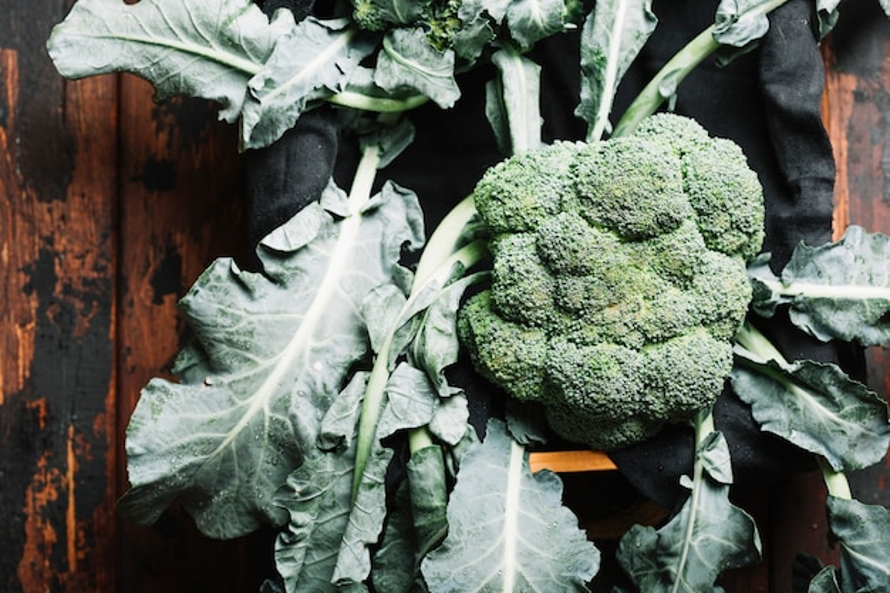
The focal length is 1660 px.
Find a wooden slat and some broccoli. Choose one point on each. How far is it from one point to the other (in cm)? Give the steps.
Wooden slat: at (570, 461), depth ≈ 92.0 cm
Broccoli: at (617, 279), depth ≈ 88.5 cm
Gap in the image plane ≈ 10.3 cm
Depth gap = 92.0 − 88.5 = 3.5 cm
Total distance = √(gap in the image plane² + depth gap²) = √(10.3² + 3.5²) = 10.9 cm
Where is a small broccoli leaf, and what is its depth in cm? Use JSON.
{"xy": [260, 369], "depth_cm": 90.5}
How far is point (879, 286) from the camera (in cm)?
92.2
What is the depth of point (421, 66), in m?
0.919
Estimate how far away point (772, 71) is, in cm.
93.9
